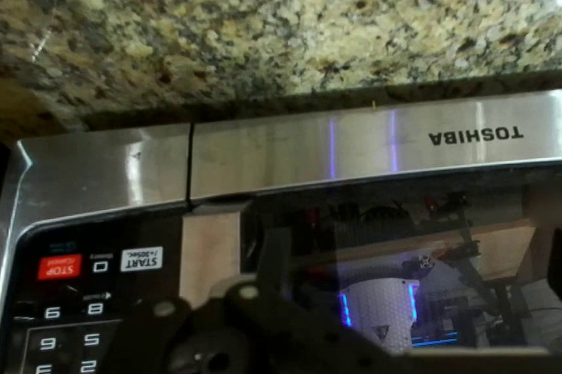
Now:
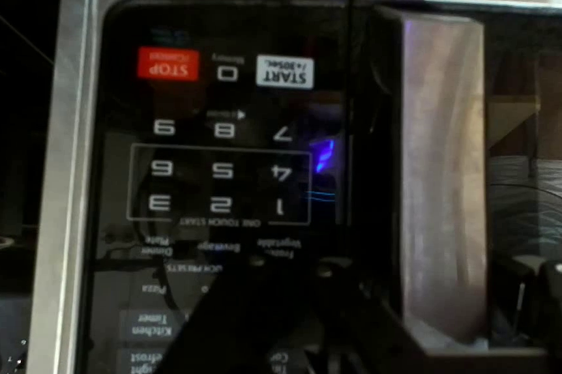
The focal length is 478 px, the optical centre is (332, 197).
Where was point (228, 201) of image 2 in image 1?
[94, 362]
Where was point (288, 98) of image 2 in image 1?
[143, 278]
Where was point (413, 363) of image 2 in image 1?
on the gripper
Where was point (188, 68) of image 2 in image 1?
[73, 267]
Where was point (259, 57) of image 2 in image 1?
[123, 251]
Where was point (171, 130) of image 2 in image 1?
[57, 314]
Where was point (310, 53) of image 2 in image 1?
[162, 242]
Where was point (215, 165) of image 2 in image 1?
[86, 336]
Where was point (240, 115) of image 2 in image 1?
[107, 295]
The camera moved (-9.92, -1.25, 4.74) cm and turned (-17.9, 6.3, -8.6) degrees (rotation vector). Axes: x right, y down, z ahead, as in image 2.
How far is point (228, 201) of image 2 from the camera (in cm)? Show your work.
Same point in image 1: (94, 362)
Lens distortion: small
Corrected for the turn = (94, 362) rotated by (17.9, -6.3, 8.6) degrees = (26, 171)
Disparity in x = 26 − 228 = -202 px
Pixels from centre = 26 − 332 = -306 px
Depth = (focal length × move right − pixels from centre × move ahead) ÷ disparity = (478 × (-9.92) − (-306) × 4.74) ÷ (-202) = (-4741.76 − (-1450.44)) ÷ (-202) = -3291.32 ÷ (-202) = 16.3 cm
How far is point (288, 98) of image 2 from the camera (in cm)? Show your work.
Same point in image 1: (143, 278)
Lens distortion: small
Corrected for the turn = (143, 278) rotated by (17.9, -6.3, 8.6) degrees = (79, 93)
Disparity in x = 79 − 288 = -209 px
Pixels from centre = 79 − 332 = -253 px
Depth = (focal length × move right − pixels from centre × move ahead) ÷ disparity = (478 × (-9.92) − (-253) × 4.74) ÷ (-209) = (-4741.76 − (-1199.22)) ÷ (-209) = -3542.54 ÷ (-209) = 16.9 cm
